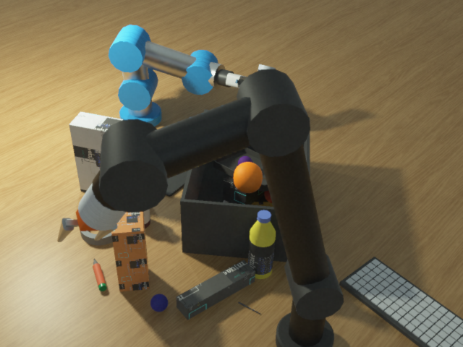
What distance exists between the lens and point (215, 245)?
1.468 metres

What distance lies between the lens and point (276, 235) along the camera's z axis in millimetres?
1425

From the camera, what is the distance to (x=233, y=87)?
2.134 meters

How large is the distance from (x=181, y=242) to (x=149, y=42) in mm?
672

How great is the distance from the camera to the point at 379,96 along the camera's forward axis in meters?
2.110

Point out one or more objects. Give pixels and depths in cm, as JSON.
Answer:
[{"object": "ball", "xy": [159, 303], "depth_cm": 132.5}, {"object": "box", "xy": [131, 252], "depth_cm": 131.8}]

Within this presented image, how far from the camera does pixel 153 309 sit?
4.369ft

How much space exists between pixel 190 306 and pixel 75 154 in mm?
546

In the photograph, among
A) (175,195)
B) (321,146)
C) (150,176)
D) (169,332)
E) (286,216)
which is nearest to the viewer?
(150,176)

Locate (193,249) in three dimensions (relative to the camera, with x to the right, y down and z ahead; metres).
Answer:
(-0.094, 0.189, 1.485)

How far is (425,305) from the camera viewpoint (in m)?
1.360

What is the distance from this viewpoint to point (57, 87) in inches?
82.89

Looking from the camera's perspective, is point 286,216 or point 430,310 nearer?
point 286,216

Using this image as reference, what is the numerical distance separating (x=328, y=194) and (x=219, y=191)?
0.305 metres

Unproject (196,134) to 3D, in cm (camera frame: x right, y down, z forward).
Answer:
(-5.0, -5.5, 85.1)

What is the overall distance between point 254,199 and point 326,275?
1.651 ft

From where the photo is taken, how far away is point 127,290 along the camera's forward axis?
54.85 inches

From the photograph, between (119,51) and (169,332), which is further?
(119,51)
